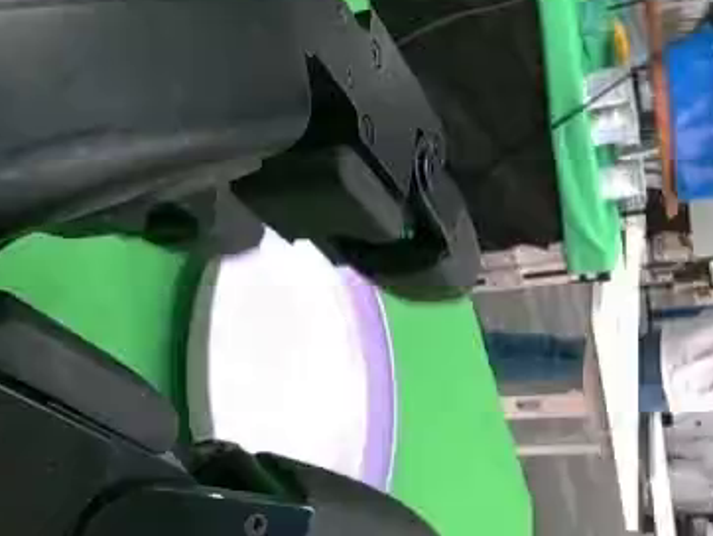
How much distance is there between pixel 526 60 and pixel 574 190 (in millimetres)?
203

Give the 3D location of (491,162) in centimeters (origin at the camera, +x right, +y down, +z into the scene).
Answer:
(19.3, -15.0, 114.8)

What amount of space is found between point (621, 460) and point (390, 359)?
3.935ft

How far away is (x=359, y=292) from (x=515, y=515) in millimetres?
465

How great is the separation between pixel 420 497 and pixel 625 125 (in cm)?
73.9

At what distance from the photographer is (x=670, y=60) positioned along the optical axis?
3.864ft

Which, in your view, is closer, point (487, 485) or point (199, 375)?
point (199, 375)

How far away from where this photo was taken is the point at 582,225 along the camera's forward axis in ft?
3.830

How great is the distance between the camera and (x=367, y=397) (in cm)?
47.1

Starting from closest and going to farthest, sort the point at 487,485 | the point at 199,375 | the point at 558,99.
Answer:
the point at 199,375 < the point at 487,485 < the point at 558,99

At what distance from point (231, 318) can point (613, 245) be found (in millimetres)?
971

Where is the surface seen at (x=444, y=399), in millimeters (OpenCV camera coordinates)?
(74, 111, 652)

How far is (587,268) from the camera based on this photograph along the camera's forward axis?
3.956ft

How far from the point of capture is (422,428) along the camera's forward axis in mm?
597

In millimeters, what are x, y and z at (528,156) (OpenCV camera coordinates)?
(243, -156, 1132)

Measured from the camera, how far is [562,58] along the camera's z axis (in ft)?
3.424

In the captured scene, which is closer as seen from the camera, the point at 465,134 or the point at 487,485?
the point at 487,485

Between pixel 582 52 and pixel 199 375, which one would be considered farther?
pixel 582 52

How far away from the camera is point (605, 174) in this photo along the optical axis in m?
1.176

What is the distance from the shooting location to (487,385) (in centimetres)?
78.6

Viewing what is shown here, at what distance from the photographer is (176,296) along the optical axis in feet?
1.104

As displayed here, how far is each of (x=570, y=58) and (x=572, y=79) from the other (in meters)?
0.030

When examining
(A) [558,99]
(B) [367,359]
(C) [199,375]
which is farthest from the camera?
(A) [558,99]
